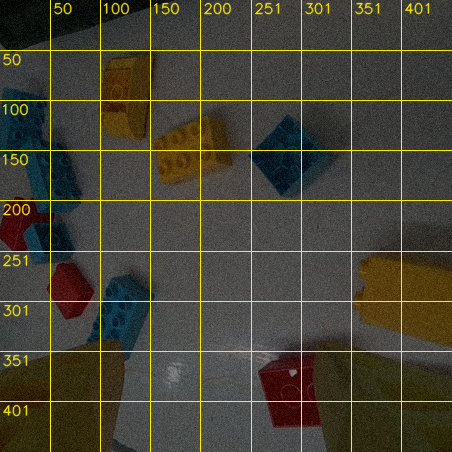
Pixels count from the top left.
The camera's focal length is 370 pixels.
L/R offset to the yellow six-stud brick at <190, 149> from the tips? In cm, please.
1.8 centimetres to the left
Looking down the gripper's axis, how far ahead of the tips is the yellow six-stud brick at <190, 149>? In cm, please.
16.6 centimetres
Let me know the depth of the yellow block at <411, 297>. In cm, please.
15.9 centimetres
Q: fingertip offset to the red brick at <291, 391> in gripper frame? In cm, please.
4.0 centimetres to the right, then 9.9 centimetres down, then 7.1 centimetres forward
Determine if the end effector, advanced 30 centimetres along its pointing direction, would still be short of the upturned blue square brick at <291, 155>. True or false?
False
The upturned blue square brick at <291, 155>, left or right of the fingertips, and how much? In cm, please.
4.1 centimetres to the right
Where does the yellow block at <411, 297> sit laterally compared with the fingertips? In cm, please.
8.4 centimetres to the right
